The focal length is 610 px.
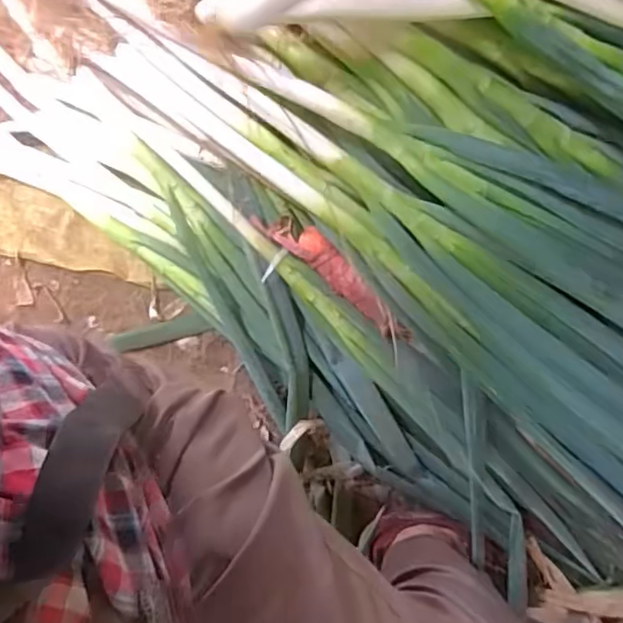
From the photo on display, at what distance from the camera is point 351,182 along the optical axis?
619 millimetres

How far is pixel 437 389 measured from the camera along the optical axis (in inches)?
26.42

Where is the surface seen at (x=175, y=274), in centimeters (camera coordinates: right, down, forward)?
(-17.5, -4.8, 77.7)

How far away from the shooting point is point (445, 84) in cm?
58.2

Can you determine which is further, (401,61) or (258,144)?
(258,144)

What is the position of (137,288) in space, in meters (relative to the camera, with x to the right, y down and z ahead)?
(-0.236, -0.031, 0.820)

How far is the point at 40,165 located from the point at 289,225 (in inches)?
15.75

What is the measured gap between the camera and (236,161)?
66.0cm

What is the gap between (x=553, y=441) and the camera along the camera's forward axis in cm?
64.0

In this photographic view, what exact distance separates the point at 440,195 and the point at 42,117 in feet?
1.775

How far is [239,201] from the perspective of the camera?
2.240 feet

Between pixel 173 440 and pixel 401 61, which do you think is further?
pixel 401 61

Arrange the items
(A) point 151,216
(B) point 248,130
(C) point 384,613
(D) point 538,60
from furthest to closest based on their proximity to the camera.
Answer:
1. (A) point 151,216
2. (B) point 248,130
3. (D) point 538,60
4. (C) point 384,613

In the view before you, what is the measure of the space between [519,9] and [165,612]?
53.1 centimetres

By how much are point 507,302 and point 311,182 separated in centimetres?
23.4

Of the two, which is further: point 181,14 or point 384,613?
point 181,14

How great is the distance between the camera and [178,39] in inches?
24.40

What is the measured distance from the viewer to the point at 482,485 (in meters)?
0.662

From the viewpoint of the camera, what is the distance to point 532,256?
1.912 feet

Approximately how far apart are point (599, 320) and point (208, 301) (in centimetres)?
45.2

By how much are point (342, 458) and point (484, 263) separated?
28.4cm

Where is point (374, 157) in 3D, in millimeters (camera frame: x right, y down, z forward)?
(62, -152, 597)

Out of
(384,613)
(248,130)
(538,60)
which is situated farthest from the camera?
(248,130)
